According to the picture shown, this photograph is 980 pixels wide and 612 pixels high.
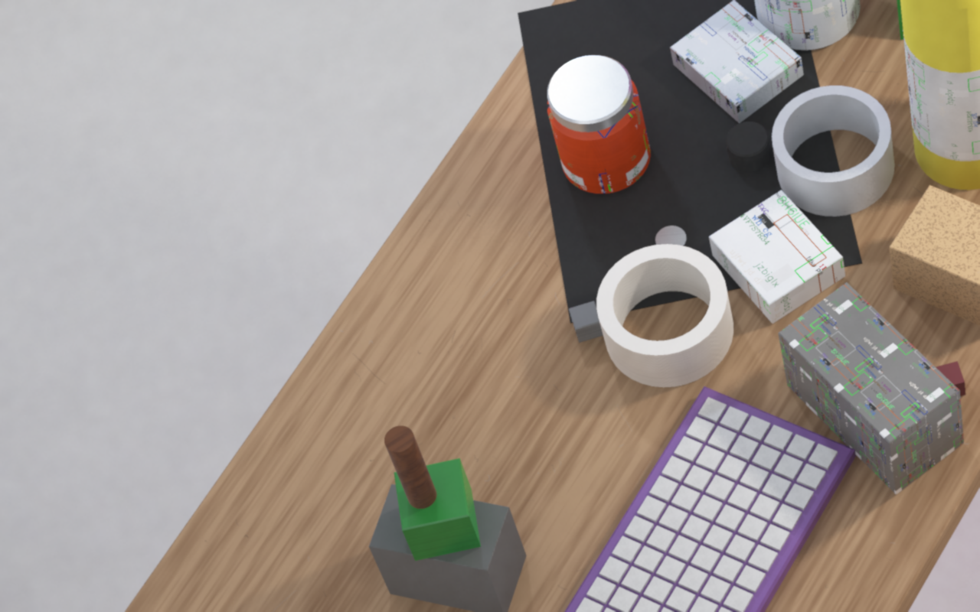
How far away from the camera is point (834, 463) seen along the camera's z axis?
218.4cm

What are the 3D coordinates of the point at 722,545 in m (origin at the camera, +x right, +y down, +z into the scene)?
(0.172, 0.178, 2.160)

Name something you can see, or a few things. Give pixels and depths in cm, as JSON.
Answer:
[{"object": "jar", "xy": [598, 125], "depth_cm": 228.9}, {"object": "box", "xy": [777, 256], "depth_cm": 227.3}]

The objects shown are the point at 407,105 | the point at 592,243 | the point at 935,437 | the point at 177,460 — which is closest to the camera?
the point at 935,437

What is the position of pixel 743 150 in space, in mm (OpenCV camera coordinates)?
(203, -125, 2339)

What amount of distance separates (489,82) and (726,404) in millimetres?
1463

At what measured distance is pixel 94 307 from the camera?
3.557m

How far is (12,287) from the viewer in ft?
11.797

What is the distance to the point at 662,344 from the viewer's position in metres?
2.226

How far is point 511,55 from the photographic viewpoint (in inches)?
143.81

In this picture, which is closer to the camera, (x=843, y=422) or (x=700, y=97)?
(x=843, y=422)

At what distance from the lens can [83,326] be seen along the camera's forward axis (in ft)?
11.631

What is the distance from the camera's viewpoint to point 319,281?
351.9 centimetres

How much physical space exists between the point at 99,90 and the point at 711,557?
5.834 ft

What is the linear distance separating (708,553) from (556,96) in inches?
15.48

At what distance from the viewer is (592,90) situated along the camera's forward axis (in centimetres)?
230.1

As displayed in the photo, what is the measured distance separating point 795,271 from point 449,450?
30.3cm

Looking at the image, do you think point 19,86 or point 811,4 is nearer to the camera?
point 811,4
